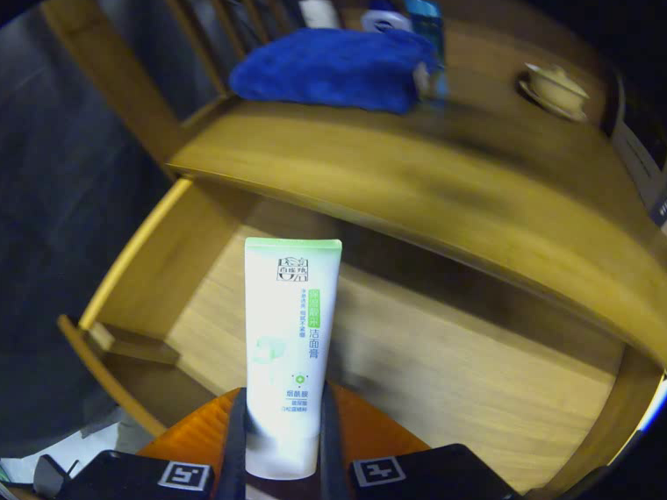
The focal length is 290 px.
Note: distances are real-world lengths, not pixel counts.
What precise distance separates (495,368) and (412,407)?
86 millimetres

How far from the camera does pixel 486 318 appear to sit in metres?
0.237

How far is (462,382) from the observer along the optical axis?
0.211 meters

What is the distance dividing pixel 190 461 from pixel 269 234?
0.267 meters

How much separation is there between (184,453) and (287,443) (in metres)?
0.053

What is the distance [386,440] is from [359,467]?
0.078 feet

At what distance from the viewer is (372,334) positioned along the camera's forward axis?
0.796 ft

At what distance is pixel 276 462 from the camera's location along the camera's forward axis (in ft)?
0.313

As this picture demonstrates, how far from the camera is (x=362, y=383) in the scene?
0.222 meters

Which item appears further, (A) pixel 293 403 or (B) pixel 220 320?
(B) pixel 220 320

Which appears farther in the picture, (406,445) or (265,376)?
(265,376)

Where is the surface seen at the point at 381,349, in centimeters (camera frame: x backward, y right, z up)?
(-23.6, 4.5, -9.8)

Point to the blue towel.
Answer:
(333,68)

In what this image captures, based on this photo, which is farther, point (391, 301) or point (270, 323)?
point (391, 301)

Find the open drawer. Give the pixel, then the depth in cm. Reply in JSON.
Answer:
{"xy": [416, 362], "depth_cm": 22.6}

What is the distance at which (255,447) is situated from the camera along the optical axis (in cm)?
9.6

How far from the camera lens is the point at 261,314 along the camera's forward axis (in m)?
0.106

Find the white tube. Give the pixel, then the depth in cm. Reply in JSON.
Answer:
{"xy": [290, 336], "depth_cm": 10.7}

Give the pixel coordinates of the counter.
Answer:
(416, 169)

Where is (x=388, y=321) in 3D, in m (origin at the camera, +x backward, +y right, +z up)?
(-0.247, 0.051, -0.071)

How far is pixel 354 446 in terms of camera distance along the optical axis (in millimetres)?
74
